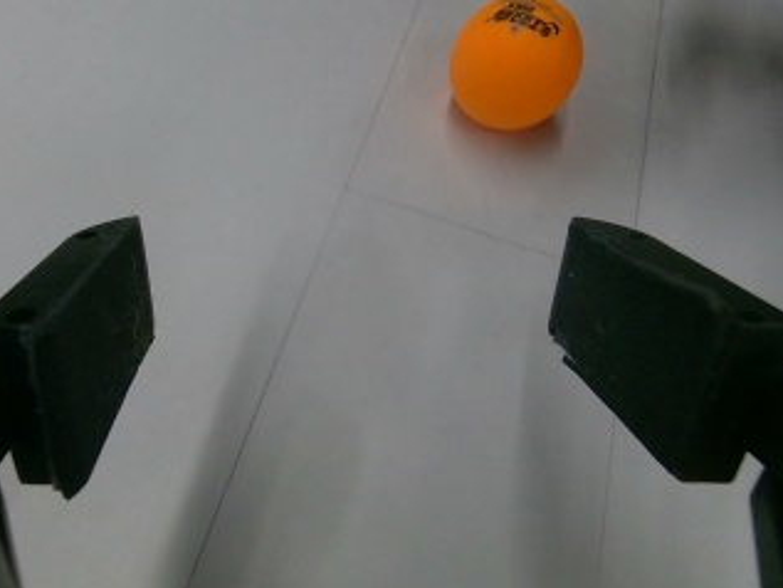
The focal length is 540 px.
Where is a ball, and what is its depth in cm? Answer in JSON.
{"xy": [515, 60], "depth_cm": 15.4}
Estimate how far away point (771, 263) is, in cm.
16.8
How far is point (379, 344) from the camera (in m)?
0.151
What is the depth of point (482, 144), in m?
0.184
